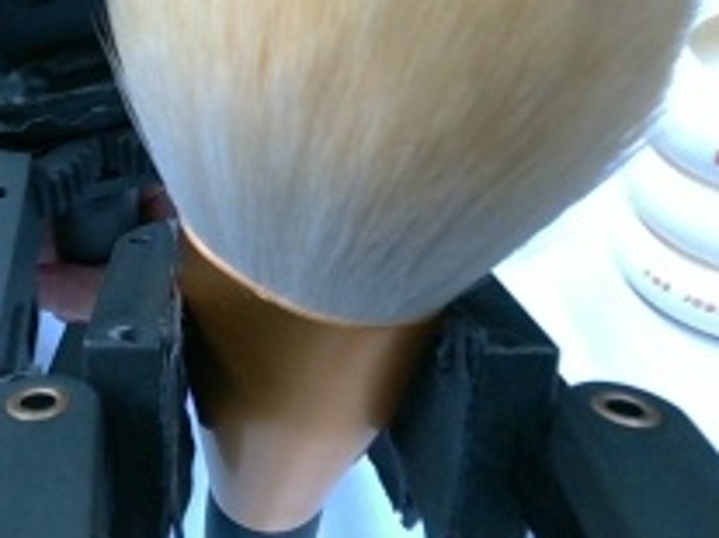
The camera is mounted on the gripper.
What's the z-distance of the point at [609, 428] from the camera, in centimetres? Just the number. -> 7.0
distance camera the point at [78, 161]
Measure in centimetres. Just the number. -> 15.1
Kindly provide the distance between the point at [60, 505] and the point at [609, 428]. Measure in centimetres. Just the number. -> 4.6
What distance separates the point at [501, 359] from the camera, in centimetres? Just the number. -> 7.4
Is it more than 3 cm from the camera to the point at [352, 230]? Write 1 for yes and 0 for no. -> 1
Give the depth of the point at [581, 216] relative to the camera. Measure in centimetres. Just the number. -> 37.2
